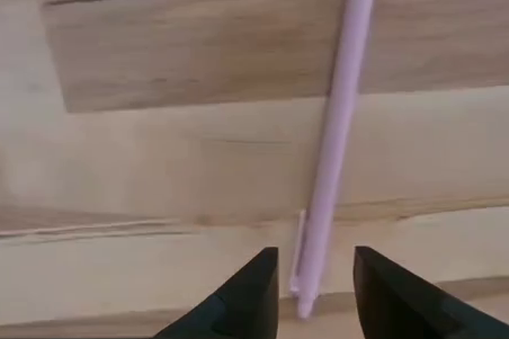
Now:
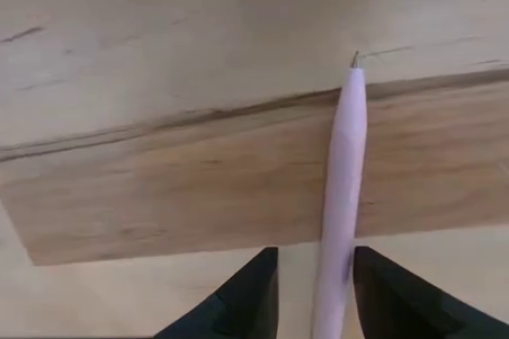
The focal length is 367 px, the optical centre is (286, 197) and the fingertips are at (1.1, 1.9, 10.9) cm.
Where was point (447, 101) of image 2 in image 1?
out of view
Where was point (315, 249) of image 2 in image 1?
[322, 103]
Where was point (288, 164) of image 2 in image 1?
[304, 25]
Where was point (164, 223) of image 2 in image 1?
[192, 74]
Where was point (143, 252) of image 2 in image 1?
[169, 102]
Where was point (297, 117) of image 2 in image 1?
out of view
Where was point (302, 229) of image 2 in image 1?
[313, 83]
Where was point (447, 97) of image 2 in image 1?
out of view
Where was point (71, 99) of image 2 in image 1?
out of view
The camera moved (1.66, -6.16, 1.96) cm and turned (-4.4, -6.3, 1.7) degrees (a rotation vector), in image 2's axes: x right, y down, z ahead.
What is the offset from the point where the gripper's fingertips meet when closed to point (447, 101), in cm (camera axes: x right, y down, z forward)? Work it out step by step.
In image 1: out of view, so can't triangulate
Depth by eye: about 9.2 cm
Right of the camera = (x - centre x) * depth / focal length = (447 - 286) * 9.2 / 367 = 4.0 cm
Down from the camera = (y - centre y) * depth / focal length = (101 - 197) * 9.2 / 367 = -2.4 cm
Offset = (right, down, depth) - fingertips = (4.0, -2.4, 9.2) - (1.1, 1.9, 10.9) = (2.9, -4.3, -1.7) cm
Between the fingers? no
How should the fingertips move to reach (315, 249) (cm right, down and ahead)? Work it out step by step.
In image 1: (322, 103)
Lens distortion: small
Corrected for the turn = (322, 103) rotated by (4.4, 6.3, -1.7) degrees = (361, 69)
Shift in y = 69 - 249 = -180 px
Pixels from centre = 69 - 197 = -128 px
Depth = (focal length * move down - pixels from centre * move ahead) / shift = (367 * (-6.16) - (-128) * 1.96) / (-180) = (-2260.72 - (-250.88)) / (-180) = -2009.84 / (-180) = 11.2 cm
Right of the camera = (x - centre x) * depth / focal length = (315 - 286) * 11.2 / 367 = 0.9 cm
Down from the camera = (y - centre y) * depth / focal length = (249 - 197) * 11.2 / 367 = 1.6 cm
Offset = (right, down, depth) - fingertips = (0.9, 1.6, 11.2) - (1.1, 1.9, 10.9) = (-0.2, -0.3, 0.3) cm
Between the fingers? yes
